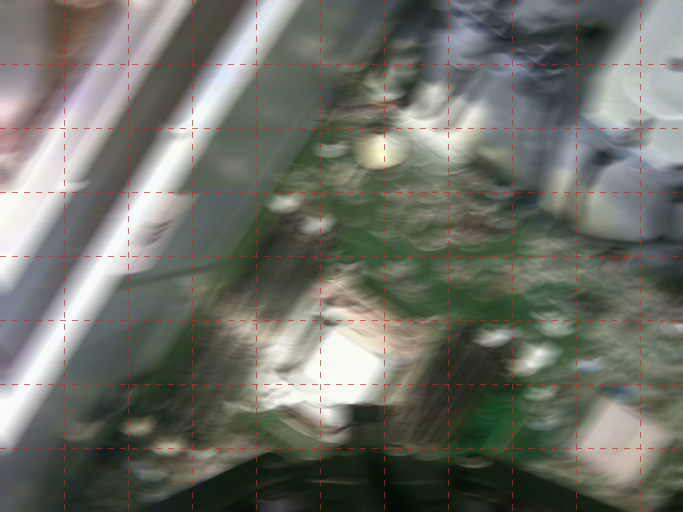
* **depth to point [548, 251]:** 246 mm.
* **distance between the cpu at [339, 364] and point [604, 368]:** 159 mm.
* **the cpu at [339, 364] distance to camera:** 239 mm.
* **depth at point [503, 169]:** 256 mm.
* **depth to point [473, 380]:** 245 mm.
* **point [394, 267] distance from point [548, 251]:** 91 mm.
